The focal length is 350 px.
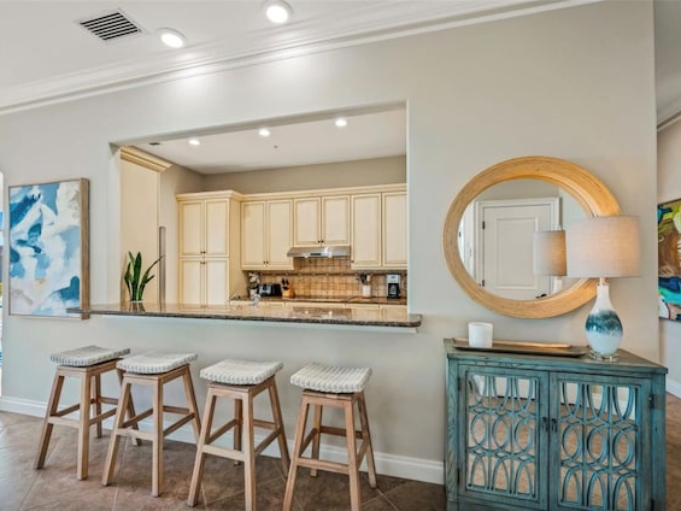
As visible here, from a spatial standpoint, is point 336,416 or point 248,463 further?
point 336,416

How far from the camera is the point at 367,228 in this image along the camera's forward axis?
4641 mm

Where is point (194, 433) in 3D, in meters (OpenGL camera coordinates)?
(-1.01, -1.23, -2.44)

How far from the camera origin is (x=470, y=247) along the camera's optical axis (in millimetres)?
2115

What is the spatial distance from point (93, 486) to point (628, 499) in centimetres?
286

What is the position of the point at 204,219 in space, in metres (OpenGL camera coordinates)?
(-1.96, 0.51, -5.06)

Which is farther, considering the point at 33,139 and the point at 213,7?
the point at 33,139

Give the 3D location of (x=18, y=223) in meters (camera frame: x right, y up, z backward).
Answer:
(-2.84, 0.28, -3.10)

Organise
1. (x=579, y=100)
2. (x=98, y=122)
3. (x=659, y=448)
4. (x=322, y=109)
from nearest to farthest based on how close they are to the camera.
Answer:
(x=659, y=448) → (x=579, y=100) → (x=322, y=109) → (x=98, y=122)

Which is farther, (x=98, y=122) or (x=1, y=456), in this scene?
(x=98, y=122)

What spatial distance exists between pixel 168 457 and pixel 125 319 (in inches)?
41.9

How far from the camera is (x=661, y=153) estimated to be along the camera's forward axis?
368 centimetres

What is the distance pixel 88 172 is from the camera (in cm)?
292

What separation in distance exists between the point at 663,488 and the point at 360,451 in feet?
4.48

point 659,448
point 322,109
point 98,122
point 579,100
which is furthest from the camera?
point 98,122

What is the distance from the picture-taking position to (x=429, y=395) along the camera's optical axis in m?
2.15

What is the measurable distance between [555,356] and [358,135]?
3090 mm

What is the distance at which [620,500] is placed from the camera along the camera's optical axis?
1642 millimetres

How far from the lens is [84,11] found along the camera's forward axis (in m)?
2.14

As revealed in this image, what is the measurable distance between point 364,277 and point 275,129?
2.29m

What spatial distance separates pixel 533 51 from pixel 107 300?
347 centimetres

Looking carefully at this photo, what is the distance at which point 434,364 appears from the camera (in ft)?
7.01

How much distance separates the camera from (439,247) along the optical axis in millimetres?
2132
